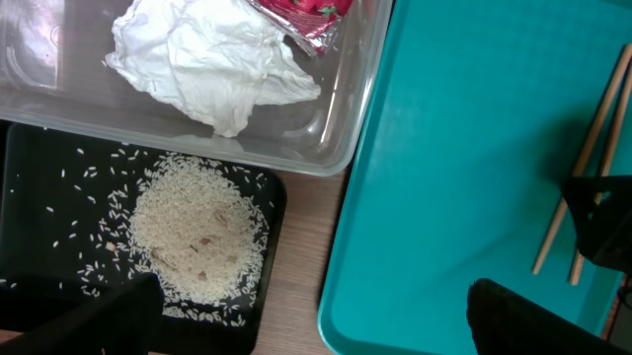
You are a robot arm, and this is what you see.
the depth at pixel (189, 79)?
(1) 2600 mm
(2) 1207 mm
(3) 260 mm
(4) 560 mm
3
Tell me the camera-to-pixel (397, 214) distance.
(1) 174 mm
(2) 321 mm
2
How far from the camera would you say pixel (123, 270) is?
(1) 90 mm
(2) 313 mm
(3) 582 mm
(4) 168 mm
2
